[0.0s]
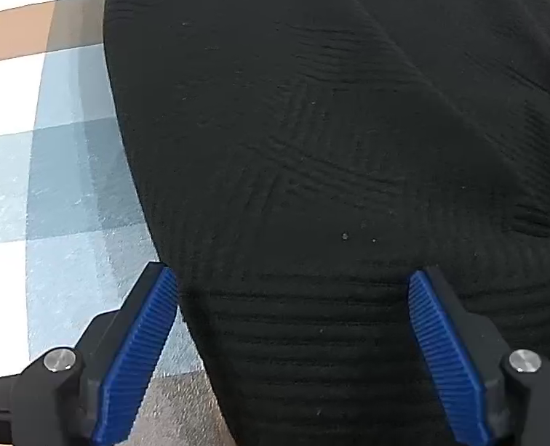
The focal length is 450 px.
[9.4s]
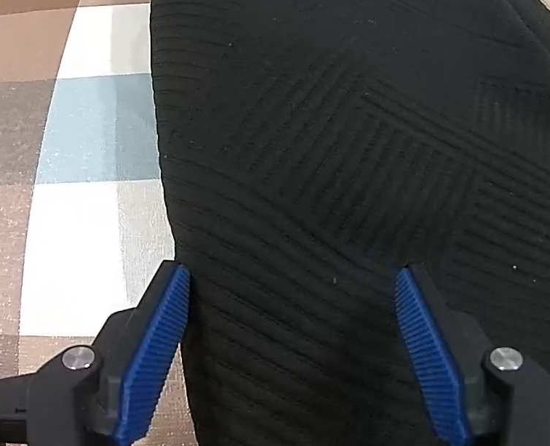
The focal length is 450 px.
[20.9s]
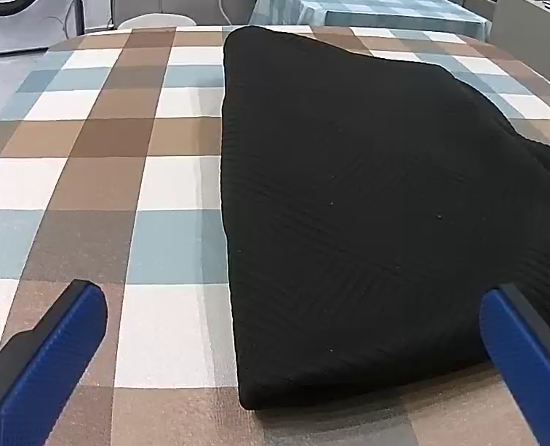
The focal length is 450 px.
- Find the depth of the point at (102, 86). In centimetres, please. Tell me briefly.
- The camera is 47.1 centimetres from the point at (102, 86).
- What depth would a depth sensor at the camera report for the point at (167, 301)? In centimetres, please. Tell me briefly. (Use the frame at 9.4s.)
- Roughly 10.7 centimetres from the viewpoint.
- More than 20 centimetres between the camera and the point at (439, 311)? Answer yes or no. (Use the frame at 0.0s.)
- no
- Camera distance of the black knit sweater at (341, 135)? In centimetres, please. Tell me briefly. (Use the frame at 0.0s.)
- Maybe 18.9 centimetres.
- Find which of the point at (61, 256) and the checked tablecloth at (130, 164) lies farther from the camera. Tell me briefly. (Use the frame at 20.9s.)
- Looks like the checked tablecloth at (130, 164).
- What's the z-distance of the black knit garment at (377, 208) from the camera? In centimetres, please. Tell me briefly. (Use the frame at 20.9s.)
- It's roughly 28.5 centimetres from the lens.
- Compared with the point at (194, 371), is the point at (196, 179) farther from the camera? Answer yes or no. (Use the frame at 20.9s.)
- yes
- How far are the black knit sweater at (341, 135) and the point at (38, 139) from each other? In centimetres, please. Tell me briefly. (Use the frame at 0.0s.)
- approx 16.3 centimetres
